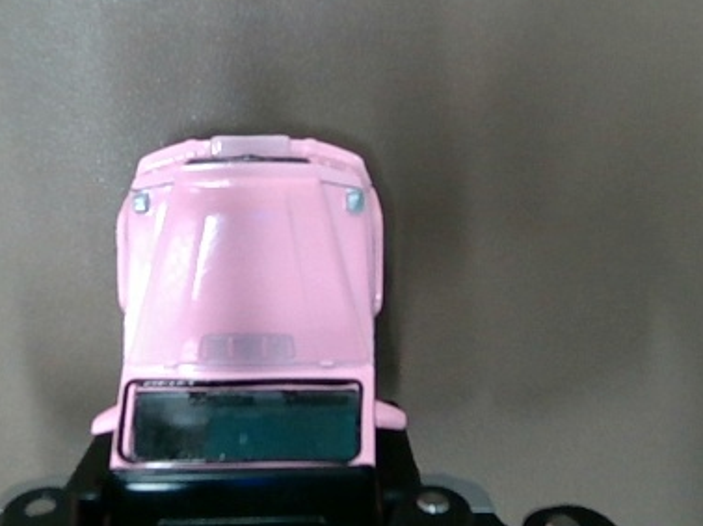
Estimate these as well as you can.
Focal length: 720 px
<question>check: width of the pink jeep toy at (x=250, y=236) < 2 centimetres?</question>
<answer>no</answer>
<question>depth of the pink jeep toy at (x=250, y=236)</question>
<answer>around 12.8 centimetres</answer>
